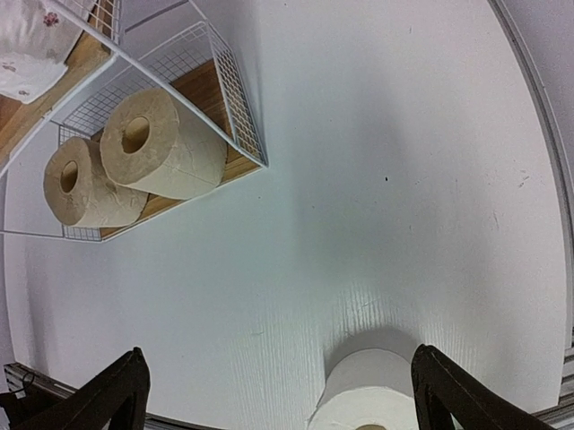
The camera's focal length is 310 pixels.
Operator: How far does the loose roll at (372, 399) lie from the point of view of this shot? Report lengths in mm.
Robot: It's about 212 millimeters away.
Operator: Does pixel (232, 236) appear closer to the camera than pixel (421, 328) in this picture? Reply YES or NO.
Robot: NO.
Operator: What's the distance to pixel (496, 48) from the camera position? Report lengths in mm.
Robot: About 292 millimeters from the camera.
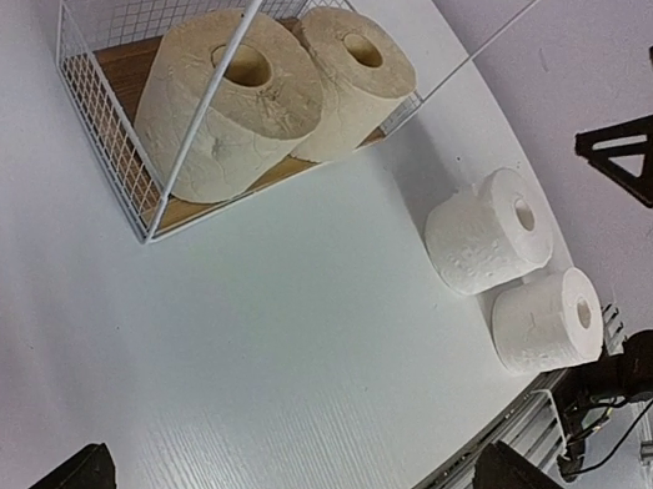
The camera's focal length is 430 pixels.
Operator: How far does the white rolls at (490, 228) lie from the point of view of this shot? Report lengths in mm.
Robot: It's about 390 millimeters away.
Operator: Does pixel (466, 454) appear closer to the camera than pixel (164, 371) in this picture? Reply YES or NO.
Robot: NO.
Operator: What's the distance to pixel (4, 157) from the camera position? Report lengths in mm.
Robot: About 263 millimeters from the camera.
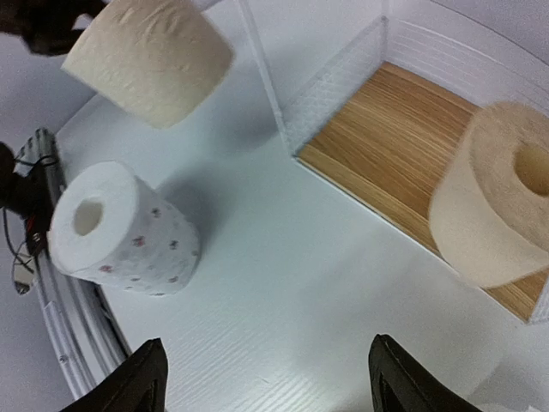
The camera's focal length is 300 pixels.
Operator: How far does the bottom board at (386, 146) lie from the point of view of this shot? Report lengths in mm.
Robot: It's about 288 millimeters away.
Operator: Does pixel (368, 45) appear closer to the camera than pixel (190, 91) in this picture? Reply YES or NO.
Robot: NO.
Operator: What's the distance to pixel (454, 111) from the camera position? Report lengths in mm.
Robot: About 283 millimeters from the camera.
